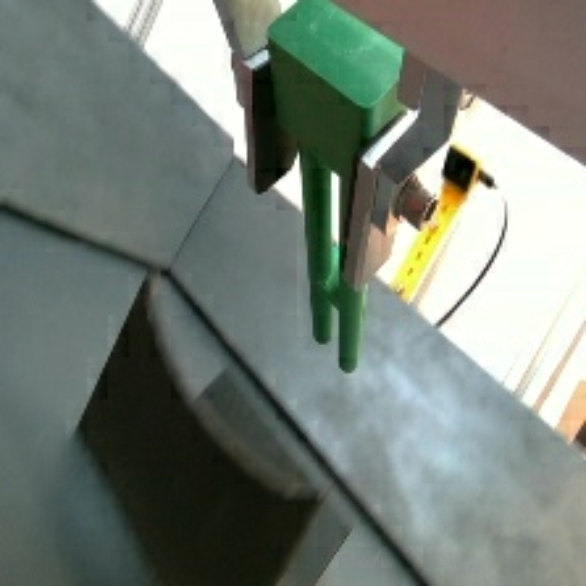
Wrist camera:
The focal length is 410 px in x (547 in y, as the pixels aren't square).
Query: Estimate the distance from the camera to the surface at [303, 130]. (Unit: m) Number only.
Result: 0.134
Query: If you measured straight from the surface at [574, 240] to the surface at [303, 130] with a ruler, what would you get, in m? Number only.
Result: 0.530
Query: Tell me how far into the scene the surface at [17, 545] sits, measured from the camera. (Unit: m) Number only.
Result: 0.149
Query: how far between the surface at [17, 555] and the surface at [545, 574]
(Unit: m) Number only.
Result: 0.384
